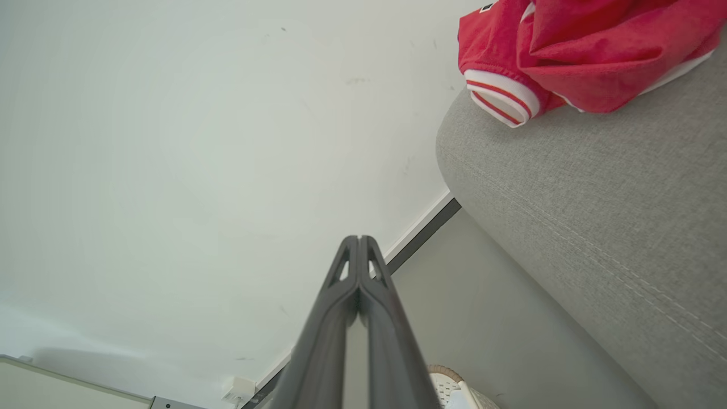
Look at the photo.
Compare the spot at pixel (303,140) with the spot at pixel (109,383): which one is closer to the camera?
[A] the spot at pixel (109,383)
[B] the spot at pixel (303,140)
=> B
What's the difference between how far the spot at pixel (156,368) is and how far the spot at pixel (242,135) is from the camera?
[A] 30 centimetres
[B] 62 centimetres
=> A
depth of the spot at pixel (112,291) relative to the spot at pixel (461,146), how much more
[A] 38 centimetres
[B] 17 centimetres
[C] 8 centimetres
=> A
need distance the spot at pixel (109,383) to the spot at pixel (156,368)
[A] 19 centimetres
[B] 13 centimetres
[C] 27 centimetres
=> A
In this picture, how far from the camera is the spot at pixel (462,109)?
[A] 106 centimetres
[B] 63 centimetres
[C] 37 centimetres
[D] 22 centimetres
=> C
